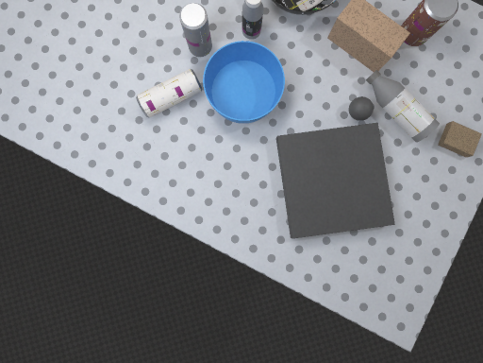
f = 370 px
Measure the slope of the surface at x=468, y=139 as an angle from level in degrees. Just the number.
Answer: 0
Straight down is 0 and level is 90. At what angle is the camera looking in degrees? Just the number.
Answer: 5
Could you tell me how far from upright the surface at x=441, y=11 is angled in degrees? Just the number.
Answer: 89
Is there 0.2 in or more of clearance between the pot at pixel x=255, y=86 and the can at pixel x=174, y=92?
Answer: yes
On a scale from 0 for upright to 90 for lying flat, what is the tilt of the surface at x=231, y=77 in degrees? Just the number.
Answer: 90
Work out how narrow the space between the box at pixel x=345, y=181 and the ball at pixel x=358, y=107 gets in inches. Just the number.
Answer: 0.4
